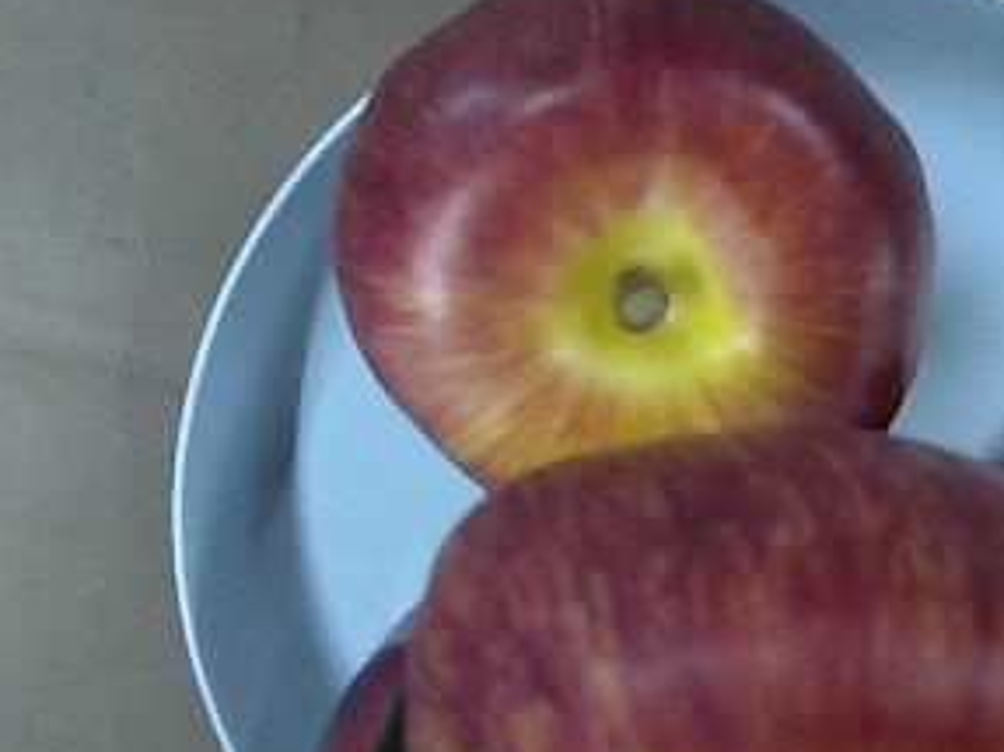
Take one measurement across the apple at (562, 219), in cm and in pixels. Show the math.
Physical span ≈ 7.2 cm
Edge pixels: (335, 255), (919, 164)
Apparent span = sqrt((919 - 335)^2 + (255 - 164)^2) = 591 px
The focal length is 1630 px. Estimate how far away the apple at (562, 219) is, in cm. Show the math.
Distance = focal length * physical span / apparent span = 1630 * 7.2 / 591 = 19.9 cm
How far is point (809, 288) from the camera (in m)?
0.19
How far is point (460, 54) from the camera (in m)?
0.20
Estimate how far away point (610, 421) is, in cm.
19.1
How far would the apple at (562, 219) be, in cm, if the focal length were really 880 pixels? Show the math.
Distance = focal length * physical span / apparent span = 880 * 7.2 / 591 = 10.7 cm
